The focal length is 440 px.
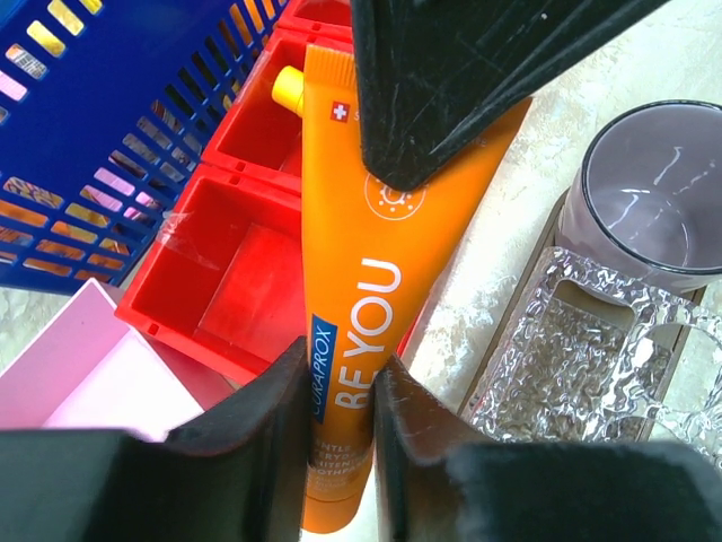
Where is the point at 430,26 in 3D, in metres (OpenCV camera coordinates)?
(0.010, -0.040, 0.070)

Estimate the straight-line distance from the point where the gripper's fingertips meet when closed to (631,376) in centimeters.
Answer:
12.9

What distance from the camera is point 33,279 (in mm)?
309

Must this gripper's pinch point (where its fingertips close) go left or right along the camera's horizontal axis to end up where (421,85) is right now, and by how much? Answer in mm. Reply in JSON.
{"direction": "right", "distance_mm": 18}

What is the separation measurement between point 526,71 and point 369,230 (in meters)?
0.042

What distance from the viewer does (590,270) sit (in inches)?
7.97

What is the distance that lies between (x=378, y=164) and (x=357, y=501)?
0.108 metres

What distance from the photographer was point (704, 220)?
0.250 m

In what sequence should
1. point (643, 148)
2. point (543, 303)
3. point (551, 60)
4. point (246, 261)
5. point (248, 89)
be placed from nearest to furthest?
point (551, 60) < point (543, 303) < point (643, 148) < point (248, 89) < point (246, 261)

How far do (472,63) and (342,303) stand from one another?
0.181ft

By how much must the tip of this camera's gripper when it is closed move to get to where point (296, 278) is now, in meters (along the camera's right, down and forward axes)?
(-0.049, -0.021, 0.202)

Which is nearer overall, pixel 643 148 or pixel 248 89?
pixel 643 148

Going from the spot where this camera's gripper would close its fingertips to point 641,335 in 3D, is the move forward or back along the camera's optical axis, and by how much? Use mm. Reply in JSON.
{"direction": "forward", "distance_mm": 43}

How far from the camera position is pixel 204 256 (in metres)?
0.331

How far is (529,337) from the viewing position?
20.1 centimetres

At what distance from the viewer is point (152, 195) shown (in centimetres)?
36.0

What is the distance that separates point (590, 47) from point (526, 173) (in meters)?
0.286

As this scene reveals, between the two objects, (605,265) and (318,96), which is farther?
(605,265)

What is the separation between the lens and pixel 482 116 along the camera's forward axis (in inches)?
3.15

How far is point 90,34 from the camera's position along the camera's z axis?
25.3 centimetres

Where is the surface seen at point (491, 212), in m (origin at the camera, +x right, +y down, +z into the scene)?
(0.094, -0.047, 0.334)

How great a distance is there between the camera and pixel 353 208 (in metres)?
0.094

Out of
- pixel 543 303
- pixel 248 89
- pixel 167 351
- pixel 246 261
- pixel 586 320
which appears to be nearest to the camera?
pixel 543 303

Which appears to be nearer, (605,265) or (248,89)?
(605,265)

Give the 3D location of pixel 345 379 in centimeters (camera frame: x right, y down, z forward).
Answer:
(-0.6, 2.6, 10.8)

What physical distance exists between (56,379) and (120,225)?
5.12 inches

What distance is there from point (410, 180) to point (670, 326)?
0.175 m
